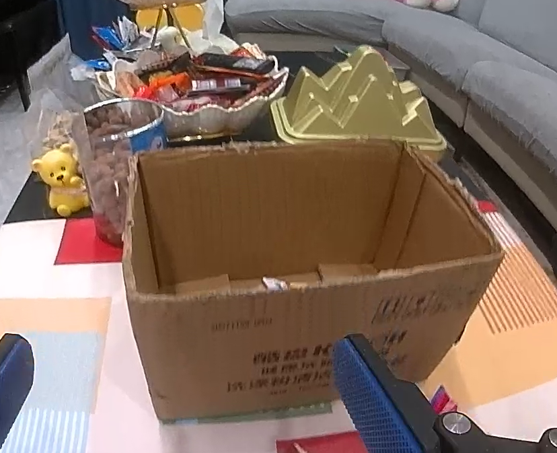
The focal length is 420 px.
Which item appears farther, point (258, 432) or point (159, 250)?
point (159, 250)

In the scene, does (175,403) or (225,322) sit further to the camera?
(175,403)

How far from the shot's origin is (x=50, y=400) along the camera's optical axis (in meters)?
0.280

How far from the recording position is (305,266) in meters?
0.406

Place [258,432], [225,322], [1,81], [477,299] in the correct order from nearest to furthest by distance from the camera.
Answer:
1. [225,322]
2. [477,299]
3. [258,432]
4. [1,81]

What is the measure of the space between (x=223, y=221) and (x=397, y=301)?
172 millimetres

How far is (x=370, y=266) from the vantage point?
0.424 meters

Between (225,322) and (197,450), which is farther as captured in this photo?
(197,450)

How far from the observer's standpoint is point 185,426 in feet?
0.933

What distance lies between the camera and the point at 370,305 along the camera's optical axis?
0.227 m

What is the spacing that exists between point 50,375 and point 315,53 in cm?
102.7

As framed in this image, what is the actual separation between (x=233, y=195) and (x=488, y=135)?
3.917 ft

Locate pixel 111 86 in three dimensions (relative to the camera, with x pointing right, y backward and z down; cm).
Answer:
(-23.2, -53.3, -20.3)

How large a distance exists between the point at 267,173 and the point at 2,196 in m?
1.225

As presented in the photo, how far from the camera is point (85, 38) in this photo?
7.299 feet

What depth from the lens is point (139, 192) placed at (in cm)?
29.2

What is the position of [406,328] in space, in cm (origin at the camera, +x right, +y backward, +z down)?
(8.5, -25.5, 6.4)

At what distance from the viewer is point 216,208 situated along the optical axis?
338 millimetres

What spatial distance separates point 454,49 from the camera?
1.326 m

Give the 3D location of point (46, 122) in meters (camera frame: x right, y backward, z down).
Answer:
(-0.300, -0.471, -0.141)

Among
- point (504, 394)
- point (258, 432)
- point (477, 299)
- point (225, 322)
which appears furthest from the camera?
point (504, 394)

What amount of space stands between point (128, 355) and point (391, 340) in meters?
0.218

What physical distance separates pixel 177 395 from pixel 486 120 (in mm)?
1304
